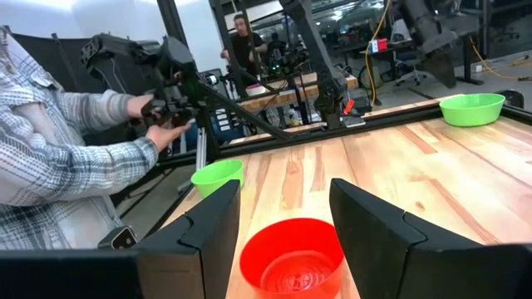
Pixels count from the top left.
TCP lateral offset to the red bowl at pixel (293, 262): Right 0.9 inches.
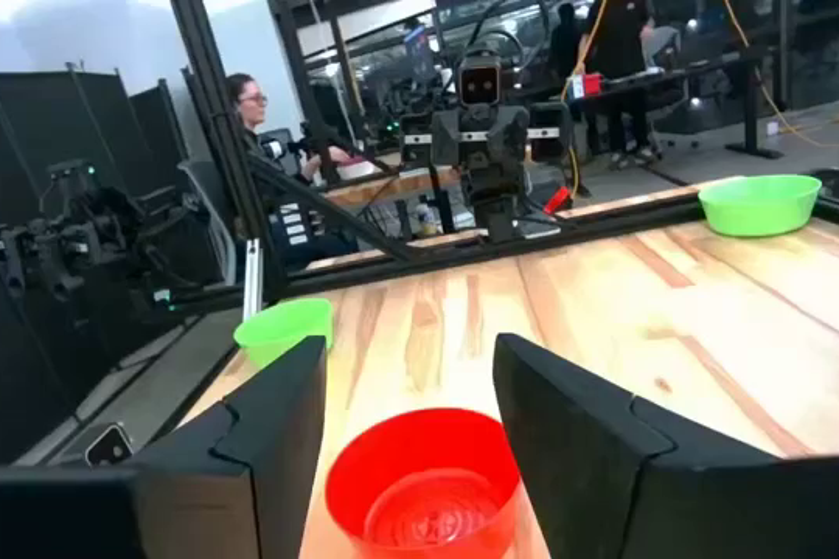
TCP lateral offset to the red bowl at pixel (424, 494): Right 0.9 inches.
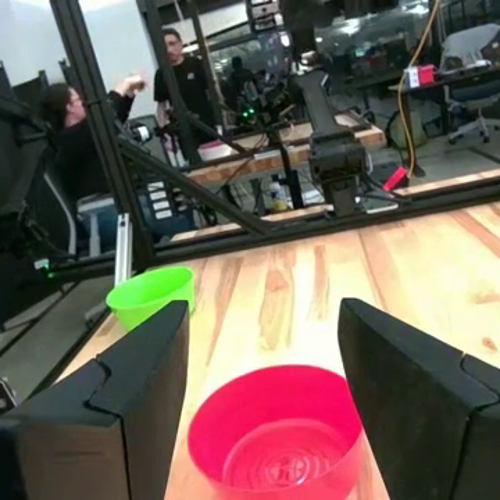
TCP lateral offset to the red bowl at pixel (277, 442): Right 0.9 inches.
